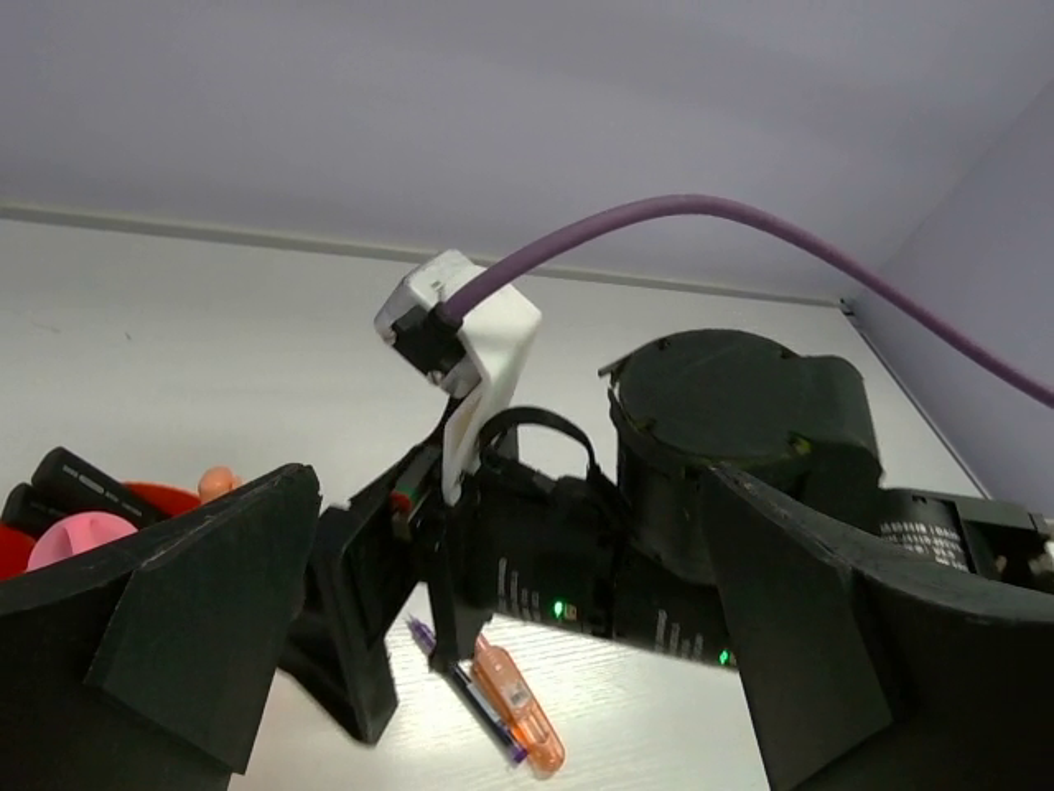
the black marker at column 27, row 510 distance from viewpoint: 32.1cm.
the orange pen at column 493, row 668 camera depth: 43.2cm.
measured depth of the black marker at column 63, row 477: 32.1cm.
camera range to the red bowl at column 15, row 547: 31.4cm.
